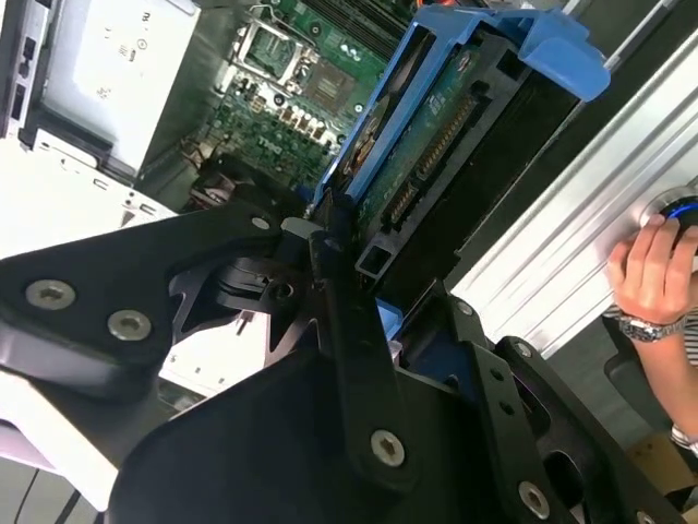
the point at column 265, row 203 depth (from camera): 39 cm
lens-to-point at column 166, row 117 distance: 32 cm
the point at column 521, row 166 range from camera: 11 cm
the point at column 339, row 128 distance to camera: 45 cm
